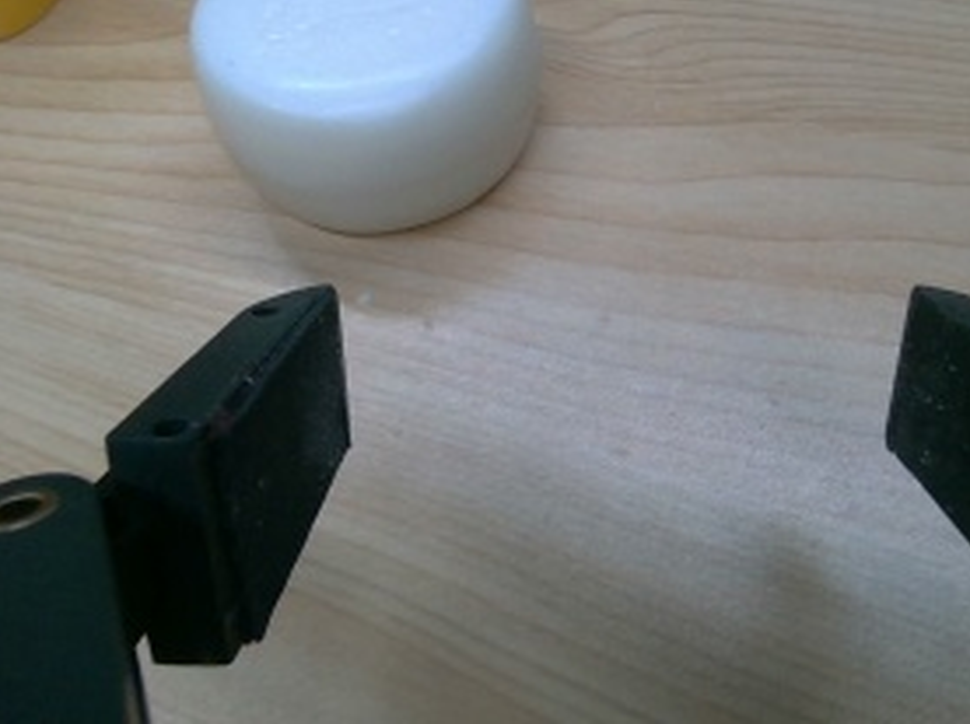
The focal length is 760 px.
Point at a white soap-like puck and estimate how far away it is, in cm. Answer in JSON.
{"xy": [362, 29], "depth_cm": 13.5}
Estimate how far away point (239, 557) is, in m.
0.07
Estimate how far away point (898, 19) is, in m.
0.18
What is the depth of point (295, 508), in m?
0.08
